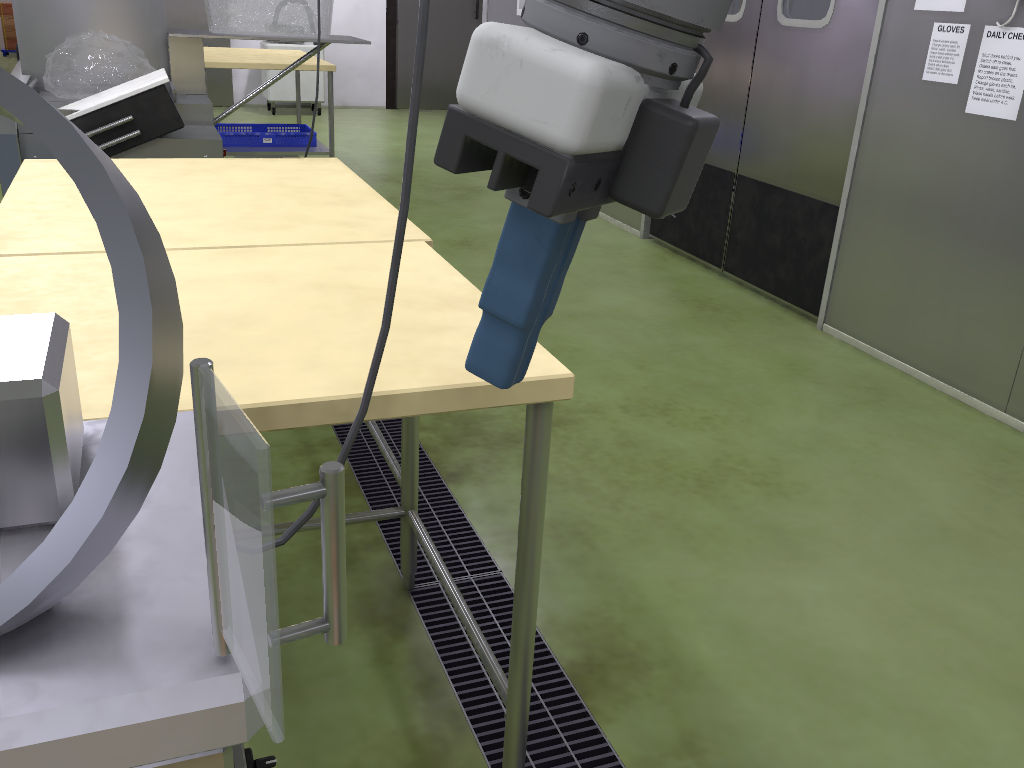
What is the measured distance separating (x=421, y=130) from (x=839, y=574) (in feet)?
25.87

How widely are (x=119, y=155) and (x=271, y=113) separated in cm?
729.9

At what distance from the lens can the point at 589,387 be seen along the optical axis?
3.36 m

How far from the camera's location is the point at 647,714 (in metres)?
1.82

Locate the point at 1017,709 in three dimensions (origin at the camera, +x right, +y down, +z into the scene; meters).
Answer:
(1.036, 0.667, 1.896)

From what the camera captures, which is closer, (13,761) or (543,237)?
(543,237)

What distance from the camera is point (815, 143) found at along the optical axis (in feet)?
13.39

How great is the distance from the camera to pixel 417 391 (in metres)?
1.18

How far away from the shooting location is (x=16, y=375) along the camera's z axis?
657mm

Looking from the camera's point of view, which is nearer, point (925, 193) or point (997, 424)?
point (997, 424)

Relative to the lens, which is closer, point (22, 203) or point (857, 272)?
point (22, 203)

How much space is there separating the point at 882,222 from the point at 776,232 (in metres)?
0.70

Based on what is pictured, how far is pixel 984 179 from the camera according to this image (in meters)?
3.25

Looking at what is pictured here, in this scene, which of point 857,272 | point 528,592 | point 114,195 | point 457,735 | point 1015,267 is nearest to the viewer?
point 114,195

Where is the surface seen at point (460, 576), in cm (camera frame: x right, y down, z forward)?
(-12.5, 46.6, 224.0)

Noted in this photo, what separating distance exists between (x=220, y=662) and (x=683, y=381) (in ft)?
9.91

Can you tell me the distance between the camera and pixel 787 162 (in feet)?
14.01

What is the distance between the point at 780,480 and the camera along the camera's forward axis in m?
2.77

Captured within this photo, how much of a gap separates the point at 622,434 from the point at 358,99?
344.24 inches

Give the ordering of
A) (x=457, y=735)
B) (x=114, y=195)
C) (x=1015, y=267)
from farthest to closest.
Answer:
(x=1015, y=267), (x=457, y=735), (x=114, y=195)

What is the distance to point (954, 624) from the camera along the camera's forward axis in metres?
2.15

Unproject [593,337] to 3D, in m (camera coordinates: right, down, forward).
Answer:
(0.340, -0.194, 3.862)

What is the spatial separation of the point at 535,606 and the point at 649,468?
1432 millimetres
